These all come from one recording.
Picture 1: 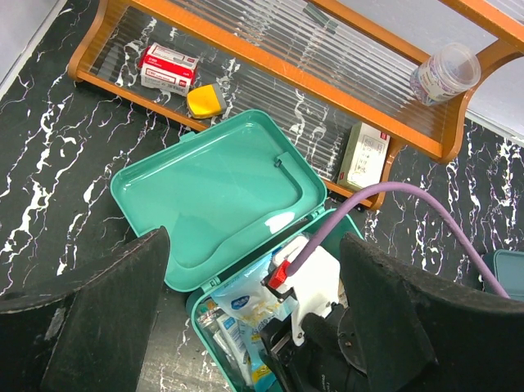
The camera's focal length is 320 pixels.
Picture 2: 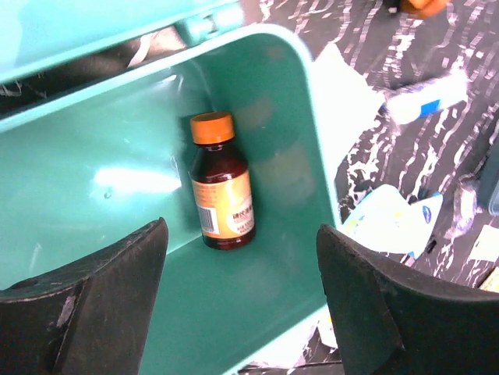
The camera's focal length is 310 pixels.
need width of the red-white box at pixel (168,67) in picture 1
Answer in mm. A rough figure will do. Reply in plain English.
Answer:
It measures about 76 millimeters.
